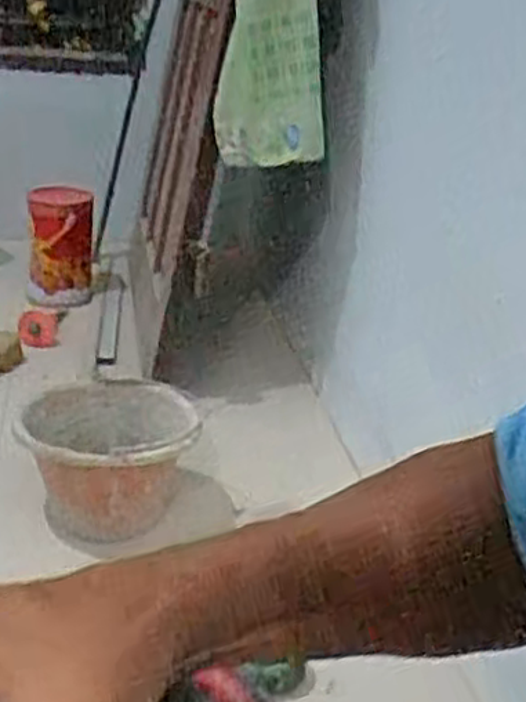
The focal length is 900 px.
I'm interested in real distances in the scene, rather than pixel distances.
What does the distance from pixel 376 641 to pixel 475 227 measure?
1.342 metres

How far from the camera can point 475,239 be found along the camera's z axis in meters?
1.699

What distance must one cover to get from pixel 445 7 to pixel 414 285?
20.36 inches

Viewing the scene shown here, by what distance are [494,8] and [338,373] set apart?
2.316 feet

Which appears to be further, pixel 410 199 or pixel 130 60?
pixel 130 60

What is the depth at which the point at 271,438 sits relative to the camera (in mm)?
1709

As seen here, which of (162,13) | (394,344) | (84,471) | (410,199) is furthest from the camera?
(162,13)

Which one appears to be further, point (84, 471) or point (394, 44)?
point (394, 44)

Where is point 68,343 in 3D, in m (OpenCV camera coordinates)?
(-0.403, -0.016, 1.858)

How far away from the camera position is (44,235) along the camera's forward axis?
2.000 m

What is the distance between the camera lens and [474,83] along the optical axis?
1501mm

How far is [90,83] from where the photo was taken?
2.310m

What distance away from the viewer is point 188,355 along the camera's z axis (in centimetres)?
161.6

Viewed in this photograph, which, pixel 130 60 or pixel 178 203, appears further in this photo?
pixel 130 60

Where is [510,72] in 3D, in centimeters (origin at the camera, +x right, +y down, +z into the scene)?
(42.4, -47.8, 154.6)

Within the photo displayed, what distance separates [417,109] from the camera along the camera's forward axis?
1.480 m

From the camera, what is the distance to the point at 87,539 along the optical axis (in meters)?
1.279

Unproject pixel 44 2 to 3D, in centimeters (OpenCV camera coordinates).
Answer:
(-51.1, -81.7, 207.4)

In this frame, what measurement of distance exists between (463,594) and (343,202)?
1.221 meters

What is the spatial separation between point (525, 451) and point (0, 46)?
206.9 centimetres

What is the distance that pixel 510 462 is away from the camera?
424 mm

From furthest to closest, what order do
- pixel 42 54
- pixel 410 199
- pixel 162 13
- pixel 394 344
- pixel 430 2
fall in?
pixel 42 54
pixel 162 13
pixel 394 344
pixel 410 199
pixel 430 2

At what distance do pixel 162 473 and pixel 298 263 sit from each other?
1.763 feet
